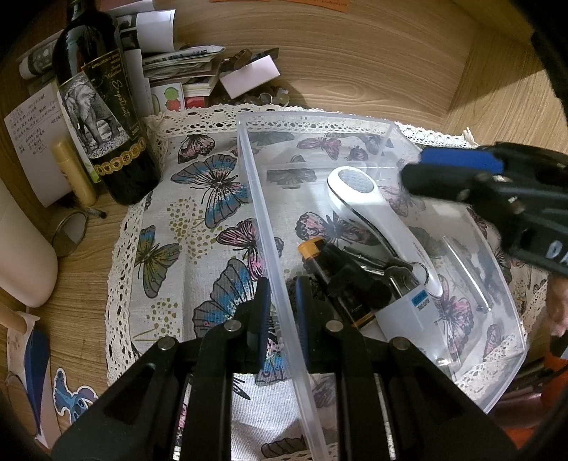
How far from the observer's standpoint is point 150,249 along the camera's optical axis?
164 mm

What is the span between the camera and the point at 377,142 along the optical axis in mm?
202

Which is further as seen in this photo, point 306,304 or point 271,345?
point 271,345

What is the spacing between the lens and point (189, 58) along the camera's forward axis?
0.158 meters

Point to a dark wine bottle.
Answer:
(106, 106)

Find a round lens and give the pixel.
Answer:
(69,234)

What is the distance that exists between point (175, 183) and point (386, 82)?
1.305 feet

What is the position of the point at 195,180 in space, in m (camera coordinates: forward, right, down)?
(0.209, -0.091, -0.050)

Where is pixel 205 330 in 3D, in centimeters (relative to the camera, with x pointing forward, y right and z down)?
(13.1, -5.3, 6.9)

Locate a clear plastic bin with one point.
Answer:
(504,294)

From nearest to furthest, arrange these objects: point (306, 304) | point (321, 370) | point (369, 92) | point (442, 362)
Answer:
1. point (321, 370)
2. point (306, 304)
3. point (442, 362)
4. point (369, 92)

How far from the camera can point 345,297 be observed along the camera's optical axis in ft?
0.451

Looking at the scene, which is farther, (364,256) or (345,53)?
(345,53)

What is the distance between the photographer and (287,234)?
0.602 feet

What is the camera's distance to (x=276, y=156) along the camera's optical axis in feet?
0.640

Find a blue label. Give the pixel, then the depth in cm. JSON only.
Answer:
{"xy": [419, 298], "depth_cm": 11.7}

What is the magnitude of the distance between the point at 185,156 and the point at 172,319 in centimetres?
18.2

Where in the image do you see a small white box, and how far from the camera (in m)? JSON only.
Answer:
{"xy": [248, 76], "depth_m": 0.221}

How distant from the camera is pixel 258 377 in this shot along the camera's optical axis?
0.385 feet

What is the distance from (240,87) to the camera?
0.228 meters

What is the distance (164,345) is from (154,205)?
0.167 metres

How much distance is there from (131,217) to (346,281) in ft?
0.690
